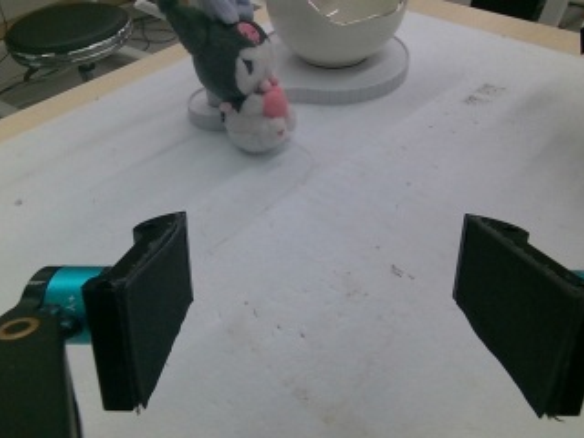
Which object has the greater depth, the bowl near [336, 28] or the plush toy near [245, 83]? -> bowl
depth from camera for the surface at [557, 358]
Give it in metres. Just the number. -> 0.071
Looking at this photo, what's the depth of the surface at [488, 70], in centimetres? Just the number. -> 42.3
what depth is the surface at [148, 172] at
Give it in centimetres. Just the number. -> 31.7
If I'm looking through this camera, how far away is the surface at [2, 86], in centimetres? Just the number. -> 168.8
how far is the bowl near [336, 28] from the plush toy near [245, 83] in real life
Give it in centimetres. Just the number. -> 11.4
